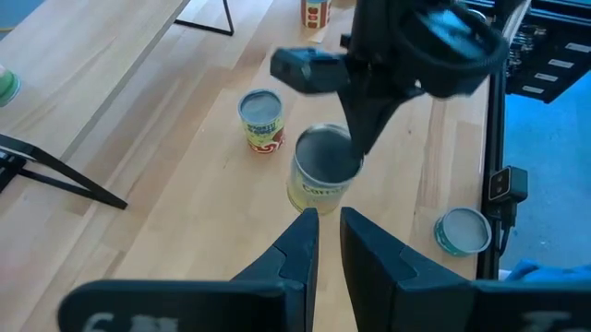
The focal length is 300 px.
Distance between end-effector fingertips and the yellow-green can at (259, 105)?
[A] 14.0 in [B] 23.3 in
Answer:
A
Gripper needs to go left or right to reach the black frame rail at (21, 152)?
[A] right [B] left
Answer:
B
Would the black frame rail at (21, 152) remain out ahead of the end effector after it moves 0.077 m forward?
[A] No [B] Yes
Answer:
B
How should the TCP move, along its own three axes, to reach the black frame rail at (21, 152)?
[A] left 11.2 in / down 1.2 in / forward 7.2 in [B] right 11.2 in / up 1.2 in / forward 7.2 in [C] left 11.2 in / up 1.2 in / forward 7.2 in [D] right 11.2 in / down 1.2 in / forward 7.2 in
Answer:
A
